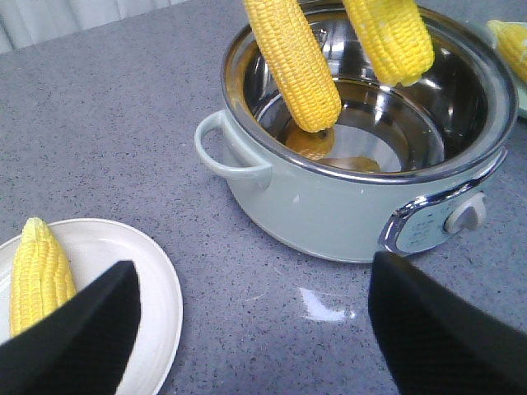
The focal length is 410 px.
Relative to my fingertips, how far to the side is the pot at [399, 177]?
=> Right by 10.0 cm
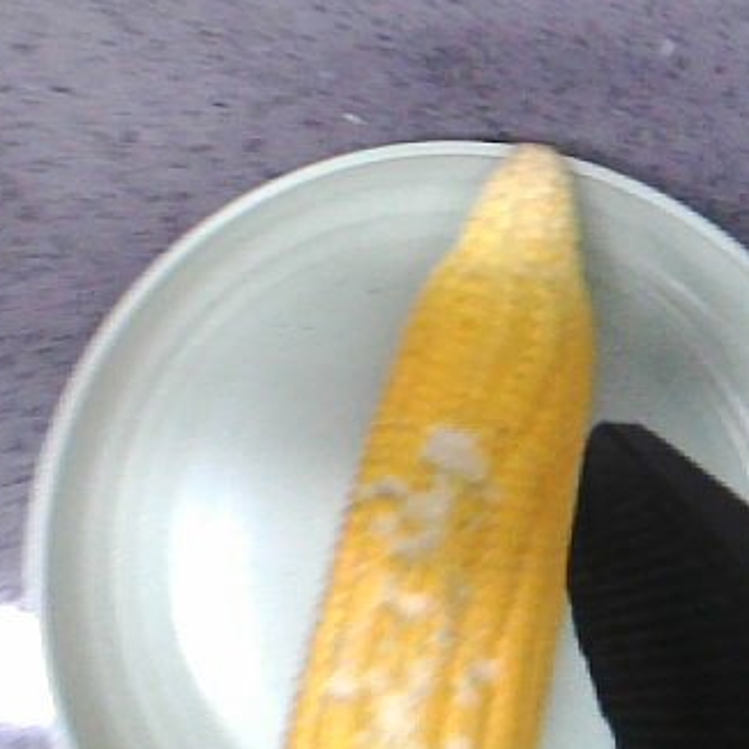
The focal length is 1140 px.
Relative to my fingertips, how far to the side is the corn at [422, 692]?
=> Right by 3.2 cm
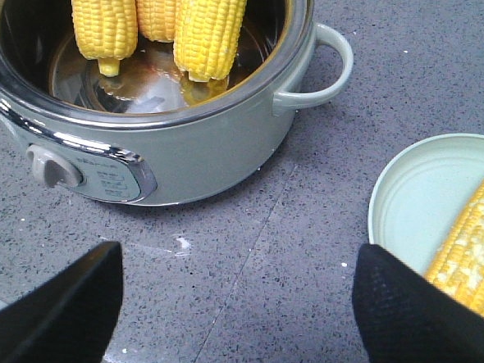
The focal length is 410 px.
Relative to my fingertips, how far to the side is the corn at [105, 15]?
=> Left by 10.2 cm
